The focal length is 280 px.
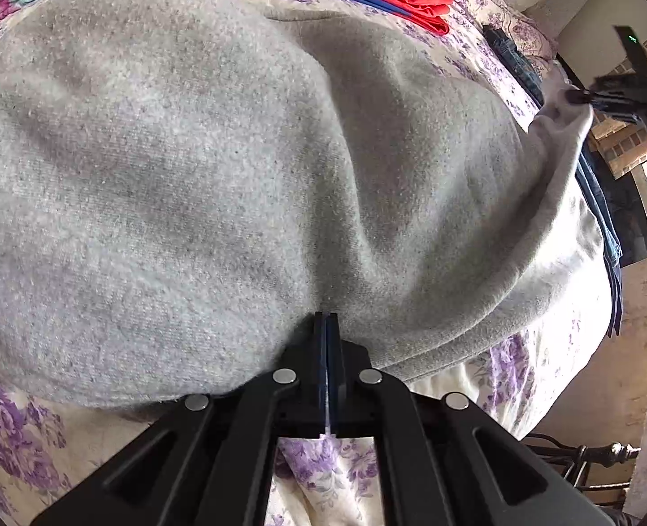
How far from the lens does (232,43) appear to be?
0.07 m

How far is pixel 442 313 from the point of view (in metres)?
0.13

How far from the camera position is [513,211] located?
16.1 centimetres

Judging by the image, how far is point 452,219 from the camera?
142mm

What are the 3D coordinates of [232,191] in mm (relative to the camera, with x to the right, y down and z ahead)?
(-29, -23, 84)

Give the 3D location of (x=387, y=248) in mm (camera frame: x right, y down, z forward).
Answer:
(30, -7, 127)

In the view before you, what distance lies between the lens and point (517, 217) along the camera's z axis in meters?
0.16

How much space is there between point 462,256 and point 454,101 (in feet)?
0.29

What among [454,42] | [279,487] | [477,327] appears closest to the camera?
[279,487]

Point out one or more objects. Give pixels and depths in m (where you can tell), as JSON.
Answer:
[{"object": "grey sweatpants", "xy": [198, 176], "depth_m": 0.075}, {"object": "floral bedspread", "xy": [19, 431]}]

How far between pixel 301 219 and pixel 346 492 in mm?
128

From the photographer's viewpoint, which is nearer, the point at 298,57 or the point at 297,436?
the point at 297,436

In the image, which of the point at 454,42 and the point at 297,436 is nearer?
the point at 297,436

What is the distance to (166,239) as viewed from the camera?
0.07 meters

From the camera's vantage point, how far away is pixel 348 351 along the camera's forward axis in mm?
93

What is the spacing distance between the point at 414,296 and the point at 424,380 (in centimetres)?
4.6

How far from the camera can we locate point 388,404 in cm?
6.4

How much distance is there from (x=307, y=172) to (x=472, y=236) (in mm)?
106
